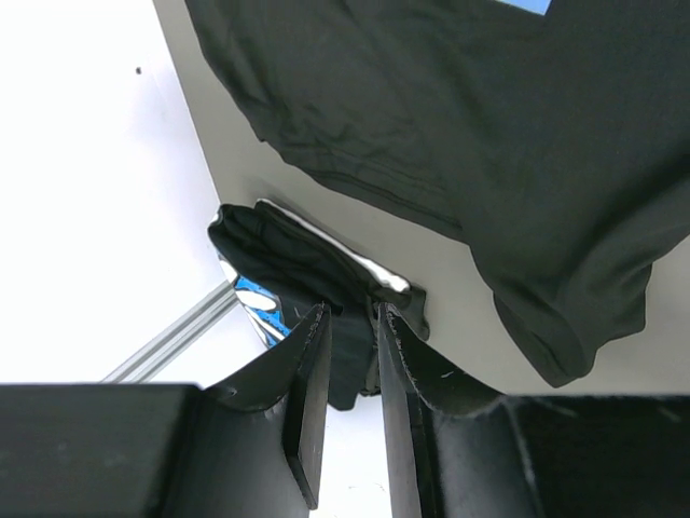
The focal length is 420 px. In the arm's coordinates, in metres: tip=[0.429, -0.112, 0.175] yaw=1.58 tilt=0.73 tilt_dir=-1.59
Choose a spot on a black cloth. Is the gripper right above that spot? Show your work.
Black cloth: pixel (523, 134)
Going straight down, the gripper lands at: (543, 137)
Offset right in the image ~ -0.010 m
Offset up in the image ~ -0.003 m
Image right, in the arm's axes = (cos(yaw), sin(yaw)) = (cos(1.58), sin(1.58)) = (-0.009, 1.000)
Image up, in the arm's axes = (-sin(yaw), cos(yaw)) = (-1.000, -0.009)
Move = offset right * image right + offset up * image up = -0.010 * (-0.009, 1.000) + (-0.003) * (-1.000, -0.009) = (0.003, -0.010) m
Target = tip + move = (0.429, -0.112) + (0.003, -0.010) = (0.432, -0.122) m
Length of the move = sqrt(0.003**2 + (-0.010)**2) = 0.010 m
Lined up (within 0.02 m)? 0.010 < 0.02, so yes
